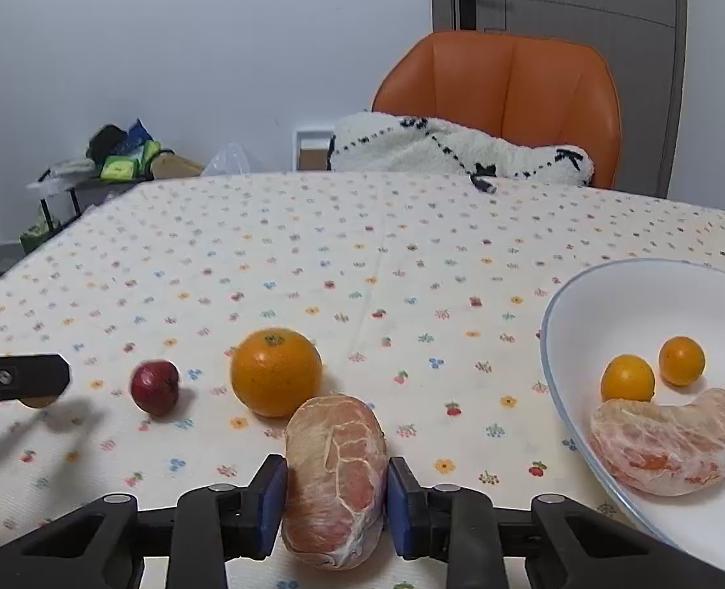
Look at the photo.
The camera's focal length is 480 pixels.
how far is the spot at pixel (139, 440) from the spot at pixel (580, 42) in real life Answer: 170.3 cm.
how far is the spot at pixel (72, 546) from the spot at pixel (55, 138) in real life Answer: 234.7 cm.
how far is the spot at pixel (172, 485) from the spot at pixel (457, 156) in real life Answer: 73.5 cm.
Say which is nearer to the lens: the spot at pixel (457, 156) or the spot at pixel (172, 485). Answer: The spot at pixel (172, 485).
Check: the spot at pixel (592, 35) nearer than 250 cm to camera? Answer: Yes.
